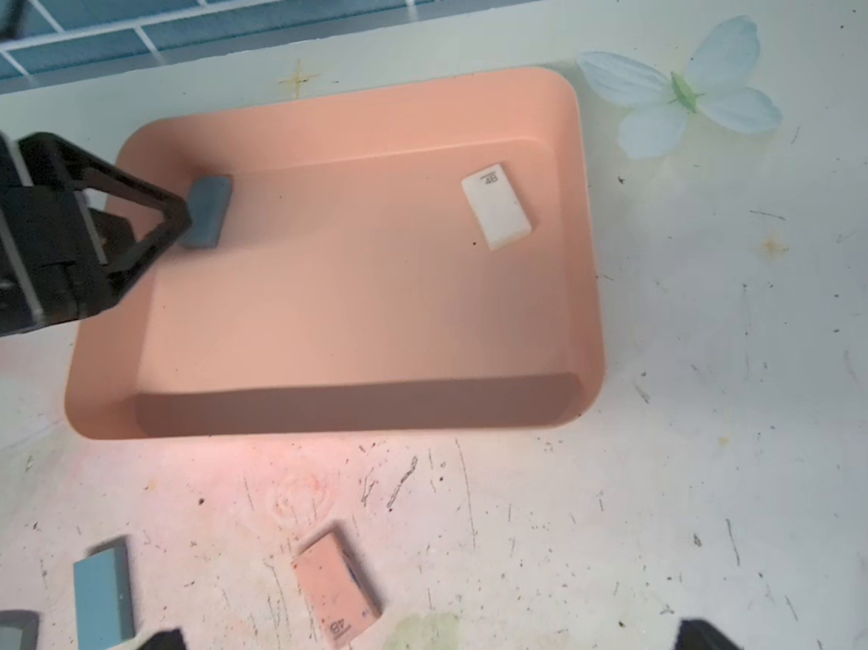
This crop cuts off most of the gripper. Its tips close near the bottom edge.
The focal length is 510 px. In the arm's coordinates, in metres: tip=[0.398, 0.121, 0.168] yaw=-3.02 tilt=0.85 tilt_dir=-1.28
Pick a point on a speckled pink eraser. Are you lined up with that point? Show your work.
Speckled pink eraser: pixel (344, 605)
Where the gripper would land if it went straight down: (480, 597)
Offset right in the image ≈ -0.064 m
Offset up in the image ≈ -0.004 m
Image right, in the arm's axes = (cos(yaw), sin(yaw)) = (cos(-3.02), sin(-3.02)) = (-0.993, -0.121)
Image up, in the arm's axes = (-sin(yaw), cos(yaw)) = (0.121, -0.993)
Move = offset right · image right + offset up · image up = -0.064 · (-0.993, -0.121) + (-0.004) · (0.121, -0.993) = (0.063, 0.012) m
New position = tip + move = (0.398, 0.121) + (0.063, 0.012) = (0.461, 0.133) m
Length of the move = √(0.063² + 0.012²) = 0.064 m
Lined up (within 0.02 m)? 0.064 ≥ 0.02, so no
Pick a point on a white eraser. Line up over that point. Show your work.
White eraser: pixel (489, 189)
Where the gripper would land if it went straight down: (480, 597)
Offset right in the image ≈ 0.015 m
Offset up in the image ≈ 0.205 m
Image right, in the arm's axes = (cos(yaw), sin(yaw)) = (cos(-3.02), sin(-3.02)) = (-0.993, -0.121)
Image up, in the arm's axes = (-sin(yaw), cos(yaw)) = (0.121, -0.993)
Move = offset right · image right + offset up · image up = 0.015 · (-0.993, -0.121) + 0.205 · (0.121, -0.993) = (0.010, -0.205) m
New position = tip + move = (0.398, 0.121) + (0.010, -0.205) = (0.408, -0.084) m
Length of the move = √(0.010² + (-0.205)²) = 0.205 m
Already lined up (within 0.02 m)? 0.205 ≥ 0.02, so no
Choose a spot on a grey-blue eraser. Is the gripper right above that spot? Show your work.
Grey-blue eraser: pixel (99, 573)
Where the gripper would land if it went straight down: (480, 597)
Offset right in the image ≈ -0.199 m
Offset up in the image ≈ 0.008 m
Image right, in the arm's axes = (cos(yaw), sin(yaw)) = (cos(-3.02), sin(-3.02)) = (-0.993, -0.121)
Image up, in the arm's axes = (-sin(yaw), cos(yaw)) = (0.121, -0.993)
Move = offset right · image right + offset up · image up = -0.199 · (-0.993, -0.121) + 0.008 · (0.121, -0.993) = (0.199, 0.016) m
New position = tip + move = (0.398, 0.121) + (0.199, 0.016) = (0.597, 0.137) m
Length of the move = √(0.199² + 0.016²) = 0.200 m
Lined up (within 0.02 m)? 0.200 ≥ 0.02, so no
